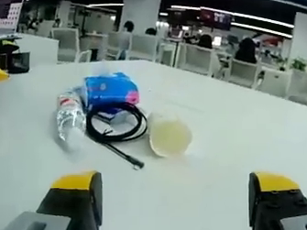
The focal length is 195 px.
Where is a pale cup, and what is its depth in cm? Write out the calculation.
Location: (169, 136)
Opposite edges: (148, 135), (191, 135)
Size in pixels = 191 - 148 = 43 px
True size ≈ 7.5 cm
Depth = focal length * true size / size in pixels = 195 * 7.5 / 43 = 34.0 cm
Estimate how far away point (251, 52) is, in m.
2.57
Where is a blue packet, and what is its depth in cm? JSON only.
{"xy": [110, 90], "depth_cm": 45.8}
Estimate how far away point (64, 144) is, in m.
0.30
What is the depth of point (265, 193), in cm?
7.6
